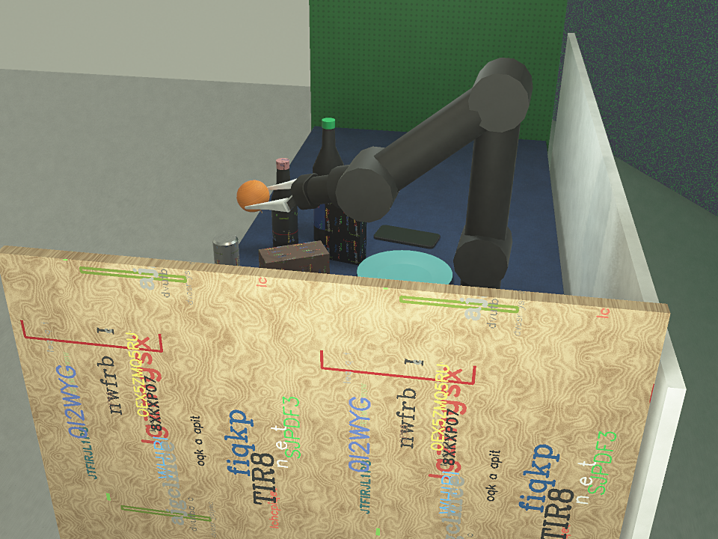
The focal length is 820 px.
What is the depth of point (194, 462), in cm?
110.2
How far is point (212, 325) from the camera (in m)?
0.989
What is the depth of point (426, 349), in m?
0.956
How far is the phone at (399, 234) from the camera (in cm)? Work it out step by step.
True size ~ 15.2 cm
Edge pixels: (377, 231), (436, 241)
Size in the image = sqrt((436 - 377)**2 + (241 - 231)**2) = 60 px
Depth = focal length * true size / size in the image = 820 * 15.2 / 60 = 207.7 cm
